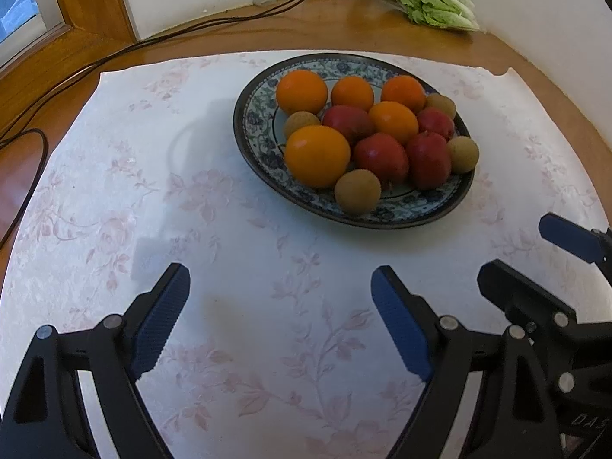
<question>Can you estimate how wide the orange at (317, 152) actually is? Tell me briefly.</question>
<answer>About 3.4 centimetres.</answer>
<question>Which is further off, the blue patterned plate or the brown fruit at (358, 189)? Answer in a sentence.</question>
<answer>That would be the blue patterned plate.</answer>
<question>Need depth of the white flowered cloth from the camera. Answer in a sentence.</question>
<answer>The white flowered cloth sits about 10.7 centimetres away.</answer>
